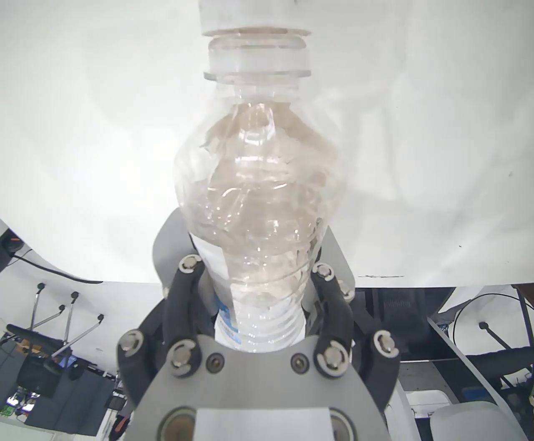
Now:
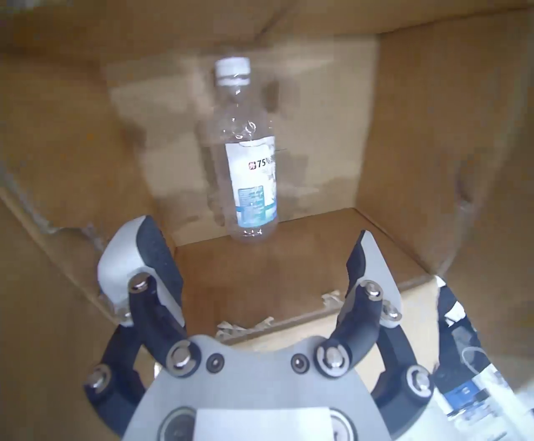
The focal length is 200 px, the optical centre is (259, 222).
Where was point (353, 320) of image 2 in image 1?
on the gripper
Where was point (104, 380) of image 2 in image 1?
on the gripper
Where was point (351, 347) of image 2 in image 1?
on the gripper
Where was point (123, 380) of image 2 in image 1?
on the gripper
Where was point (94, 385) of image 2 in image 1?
on the gripper
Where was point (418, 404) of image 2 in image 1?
on the gripper
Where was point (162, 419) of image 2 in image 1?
on the gripper
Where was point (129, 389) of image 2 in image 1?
on the gripper
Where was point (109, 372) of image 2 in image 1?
on the gripper
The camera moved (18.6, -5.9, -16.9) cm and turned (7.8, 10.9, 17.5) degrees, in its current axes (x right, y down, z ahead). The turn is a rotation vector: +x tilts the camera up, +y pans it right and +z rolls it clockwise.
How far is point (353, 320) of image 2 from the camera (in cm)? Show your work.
Same point in image 1: it moves with the camera, so can't triangulate
Depth ≈ 7.4 cm
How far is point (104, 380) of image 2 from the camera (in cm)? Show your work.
Same point in image 1: it moves with the camera, so can't triangulate
Depth ≈ 6.2 cm
